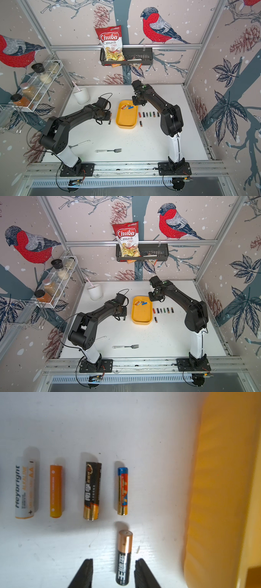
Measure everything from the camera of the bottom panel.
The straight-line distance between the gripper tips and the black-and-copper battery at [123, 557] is 3.0 cm.
